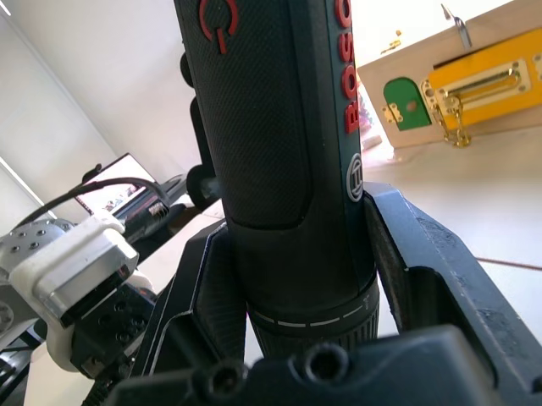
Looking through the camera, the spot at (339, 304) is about 0.08m away.
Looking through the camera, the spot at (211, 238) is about 0.08m away.
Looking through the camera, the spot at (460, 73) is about 0.35m away.
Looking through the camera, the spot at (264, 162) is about 0.06m away.
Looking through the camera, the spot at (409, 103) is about 0.42m away.
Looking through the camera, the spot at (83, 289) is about 0.15m away.
